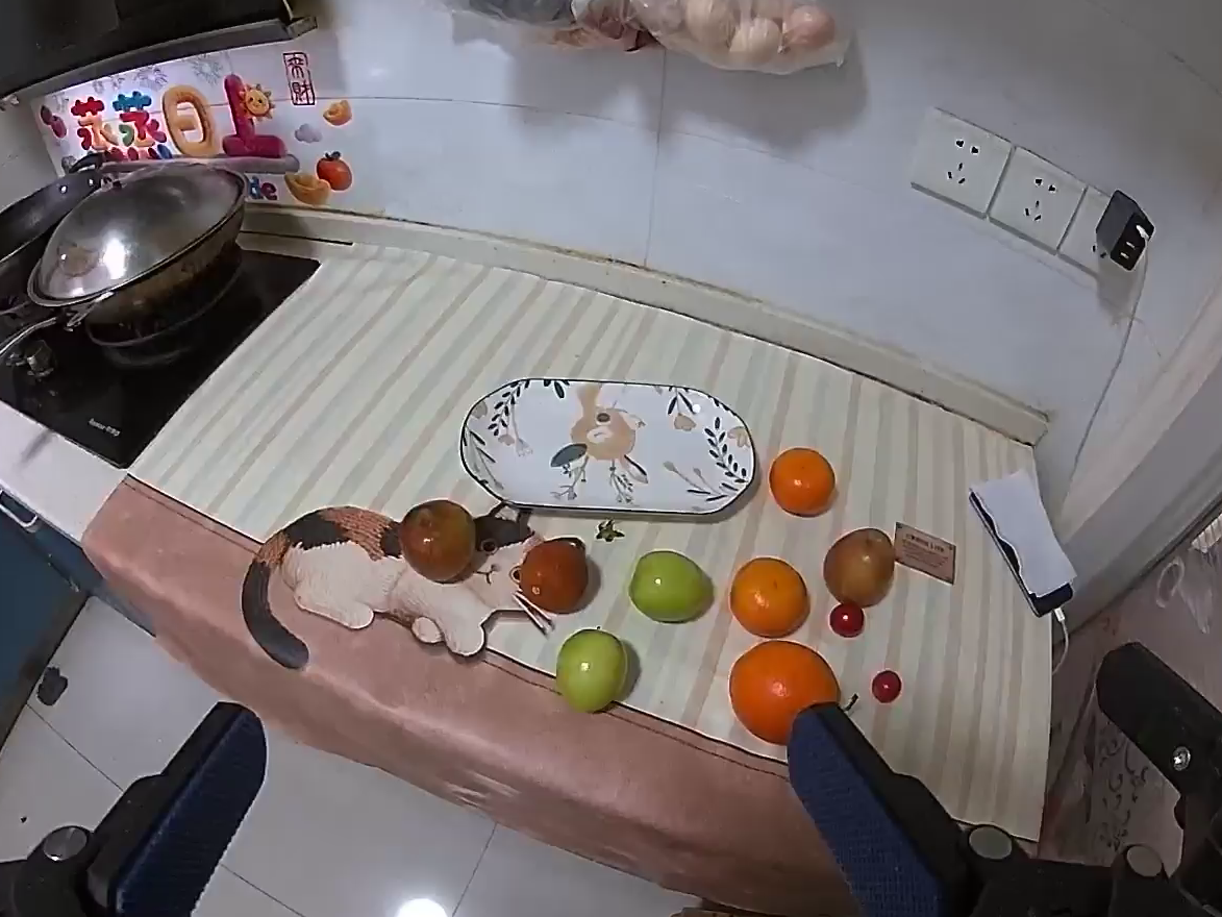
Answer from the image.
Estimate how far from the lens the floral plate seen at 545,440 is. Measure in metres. 0.609 metres
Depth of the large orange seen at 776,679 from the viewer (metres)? 0.414 metres
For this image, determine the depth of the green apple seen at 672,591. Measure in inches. 18.8 inches
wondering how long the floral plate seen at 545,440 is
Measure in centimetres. 27.8 centimetres
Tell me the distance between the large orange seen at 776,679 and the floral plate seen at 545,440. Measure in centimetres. 31.3 centimetres
